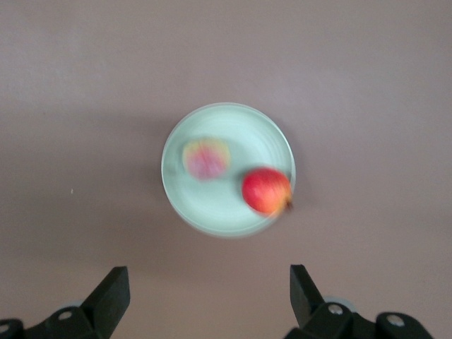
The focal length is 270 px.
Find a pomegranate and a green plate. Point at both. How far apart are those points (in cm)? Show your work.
Pomegranate: pixel (265, 186), depth ≈ 42.4 cm
Green plate: pixel (212, 205), depth ≈ 49.5 cm
Gap across the image ≈ 9.4 cm
Depth gap = 49.5 − 42.4 = 7.1 cm
Straight-line distance = √(gap across the image² + depth gap²) = √(9.4² + 7.1²) = 11.8 cm
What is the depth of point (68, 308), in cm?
10.6
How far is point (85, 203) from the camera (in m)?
0.53
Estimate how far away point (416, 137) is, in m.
0.45
